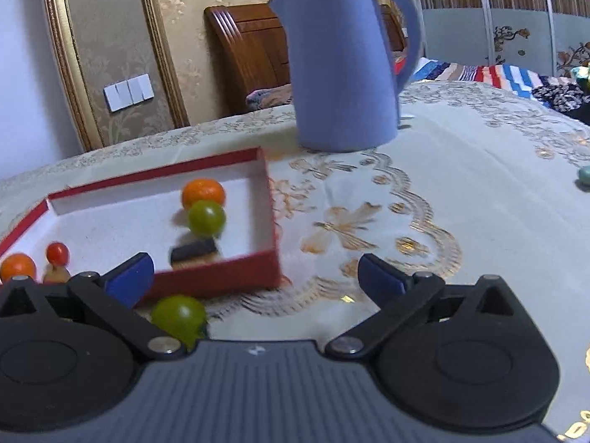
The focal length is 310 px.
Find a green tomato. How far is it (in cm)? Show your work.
Location: (207, 217)
Edge pixels: (187, 218), (226, 218)
Size in the image = 226 − 187 = 39 px
True size ≈ 3.3 cm
Distance from the camera = focal length × true size ÷ size in the image = 310 × 3.3 ÷ 39 = 26.2 cm
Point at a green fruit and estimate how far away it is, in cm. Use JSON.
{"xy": [177, 315], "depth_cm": 16.3}
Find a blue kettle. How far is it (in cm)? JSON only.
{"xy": [346, 87], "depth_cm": 36.2}
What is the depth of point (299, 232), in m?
0.258
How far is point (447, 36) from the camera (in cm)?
267.2
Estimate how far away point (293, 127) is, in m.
0.518
